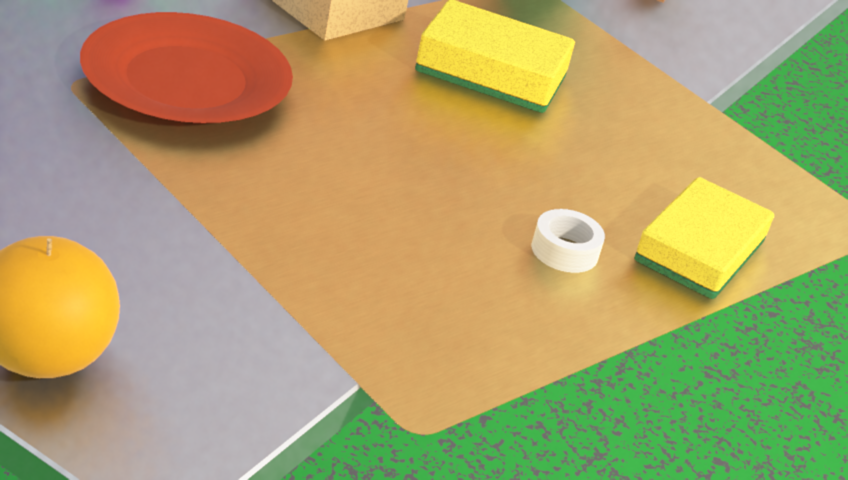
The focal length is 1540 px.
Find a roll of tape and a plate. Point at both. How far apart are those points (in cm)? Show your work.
Roll of tape: pixel (564, 250), depth ≈ 104.2 cm
Plate: pixel (186, 67), depth ≈ 116.6 cm
Offset across the image ≈ 30.7 cm
Depth offset = 116.6 − 104.2 = 12.4 cm
Distance = √(offset across the image² + depth offset²) = √(30.7² + 12.4²) = 33.1 cm
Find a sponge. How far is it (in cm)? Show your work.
Position in the image: (704, 237)
Opposite edges: (659, 214), (748, 258)
Size in pixels = √((748 − 659)² + (258 − 214)²) = 99 px
Actual size ≈ 7.0 cm
Distance from the camera = focal length × actual size / size in pixels = 1540 × 7.0 / 99 = 108.9 cm
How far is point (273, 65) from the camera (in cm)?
117.5
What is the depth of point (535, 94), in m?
1.209
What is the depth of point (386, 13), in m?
1.278
